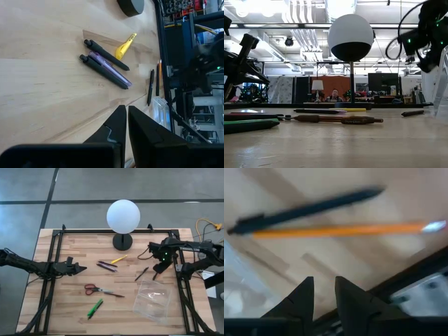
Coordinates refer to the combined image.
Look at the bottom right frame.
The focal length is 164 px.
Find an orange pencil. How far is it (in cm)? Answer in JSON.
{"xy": [338, 231], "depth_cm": 15.5}
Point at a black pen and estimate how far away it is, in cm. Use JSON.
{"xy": [303, 209], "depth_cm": 14.3}
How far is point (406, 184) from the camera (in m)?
0.13
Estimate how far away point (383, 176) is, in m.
0.12
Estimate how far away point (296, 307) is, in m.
0.07
